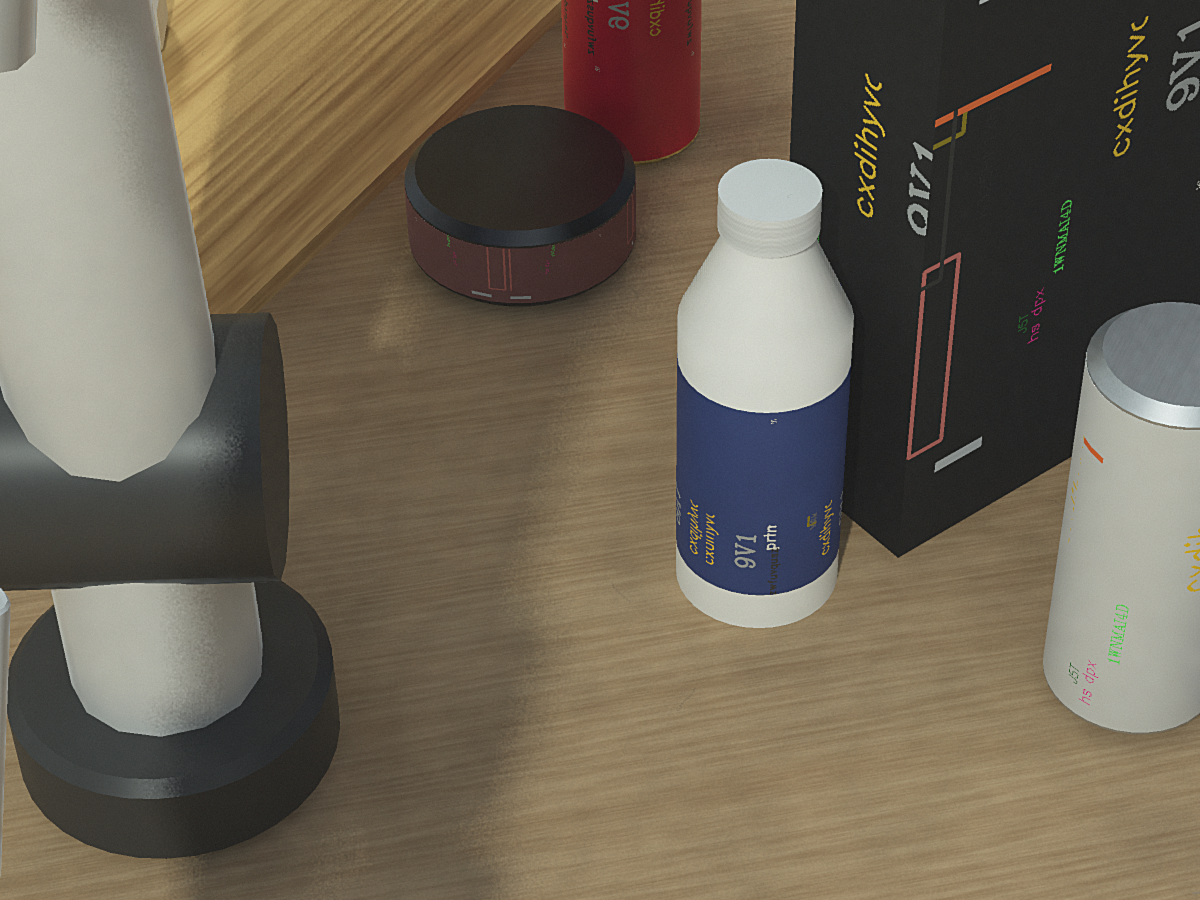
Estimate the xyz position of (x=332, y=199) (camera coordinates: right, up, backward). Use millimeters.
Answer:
(-101, 95, -1013)

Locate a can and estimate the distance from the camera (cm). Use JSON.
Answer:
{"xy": [1132, 530], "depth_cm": 76.2}

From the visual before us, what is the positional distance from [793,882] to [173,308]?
254 mm

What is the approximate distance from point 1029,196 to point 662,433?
17.3 centimetres

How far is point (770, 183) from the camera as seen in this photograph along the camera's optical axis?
775 mm

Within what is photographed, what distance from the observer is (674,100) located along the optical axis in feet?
3.35

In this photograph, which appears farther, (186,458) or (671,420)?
(671,420)

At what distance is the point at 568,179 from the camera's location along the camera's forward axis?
38.43 inches

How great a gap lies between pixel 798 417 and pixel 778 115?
0.29 meters

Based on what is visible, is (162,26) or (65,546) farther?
(162,26)

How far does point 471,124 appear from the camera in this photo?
1.00 m

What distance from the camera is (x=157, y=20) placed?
1072 mm

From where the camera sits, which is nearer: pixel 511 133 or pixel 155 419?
pixel 155 419

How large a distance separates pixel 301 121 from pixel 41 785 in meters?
0.35

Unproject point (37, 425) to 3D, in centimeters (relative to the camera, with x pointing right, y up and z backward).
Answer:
(-14.6, 0.6, -69.8)

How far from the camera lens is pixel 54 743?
780 mm

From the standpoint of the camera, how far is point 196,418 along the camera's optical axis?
27.88 inches

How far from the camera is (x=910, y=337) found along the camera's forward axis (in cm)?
81.8
